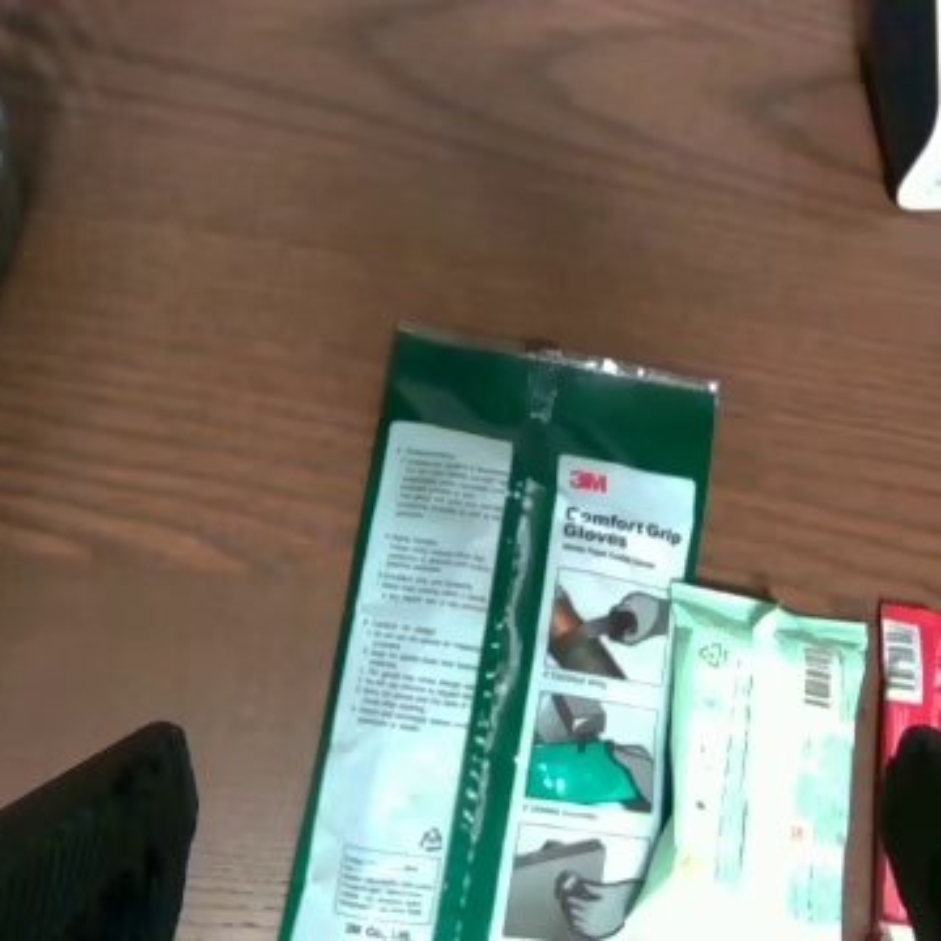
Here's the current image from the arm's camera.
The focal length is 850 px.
**For the pale green packet at (767, 670) to come late in a sideways sweep across the picture, which side should the sweep start on, right or left?**
left

**To make more packing room between the gripper and the barcode at (900, 631), which direction should the barcode at (900, 631) be pushed, as seen from the camera, left or right?**
right

**Swinging the camera left or right would put the pale green packet at (767, 670) farther from the centre of view. Which is it?**
left

